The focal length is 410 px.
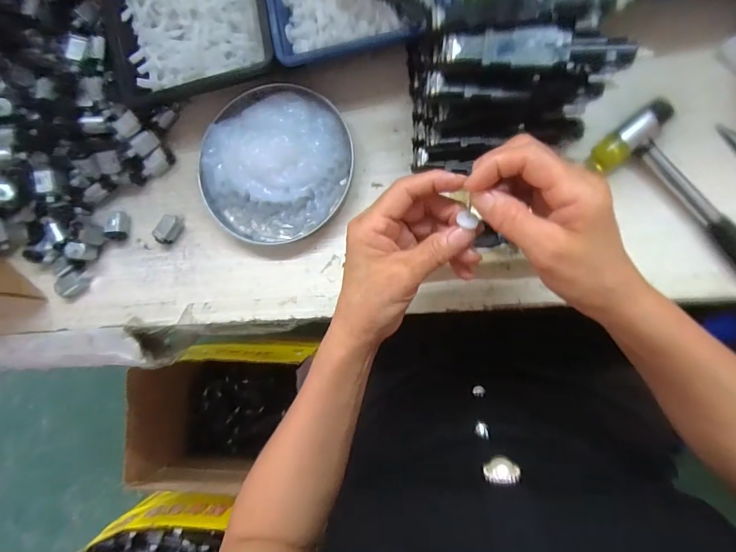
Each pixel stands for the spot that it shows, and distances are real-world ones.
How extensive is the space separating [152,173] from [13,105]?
0.12 metres

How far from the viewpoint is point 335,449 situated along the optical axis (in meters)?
0.30

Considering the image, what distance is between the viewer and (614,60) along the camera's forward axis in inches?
10.32

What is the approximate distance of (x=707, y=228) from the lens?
0.32m

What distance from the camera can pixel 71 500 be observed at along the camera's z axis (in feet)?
3.96

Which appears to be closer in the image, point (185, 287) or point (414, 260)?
point (414, 260)

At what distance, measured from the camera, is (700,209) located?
32.4 centimetres

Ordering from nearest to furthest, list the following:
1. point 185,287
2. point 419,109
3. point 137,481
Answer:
point 419,109, point 185,287, point 137,481

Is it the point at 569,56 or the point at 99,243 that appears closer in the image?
the point at 569,56

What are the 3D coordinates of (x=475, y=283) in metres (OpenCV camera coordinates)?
(0.094, 0.006, 0.360)

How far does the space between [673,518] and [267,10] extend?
544 millimetres

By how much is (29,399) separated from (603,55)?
160.7 centimetres

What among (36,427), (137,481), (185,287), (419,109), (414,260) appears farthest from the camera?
(36,427)

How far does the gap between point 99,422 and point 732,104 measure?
60.21 inches

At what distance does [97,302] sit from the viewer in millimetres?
420

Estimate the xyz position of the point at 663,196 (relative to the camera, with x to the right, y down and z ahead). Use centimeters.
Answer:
(23.8, -6.4, 33.4)

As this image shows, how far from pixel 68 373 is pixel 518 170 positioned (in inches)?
55.34

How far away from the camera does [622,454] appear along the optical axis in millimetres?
382

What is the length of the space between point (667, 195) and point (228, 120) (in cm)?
38.3

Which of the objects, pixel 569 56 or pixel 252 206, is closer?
pixel 569 56

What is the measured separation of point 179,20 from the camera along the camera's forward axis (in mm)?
371

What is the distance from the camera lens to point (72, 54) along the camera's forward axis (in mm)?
375

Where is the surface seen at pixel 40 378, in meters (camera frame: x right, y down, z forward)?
(-0.971, 0.302, 1.227)
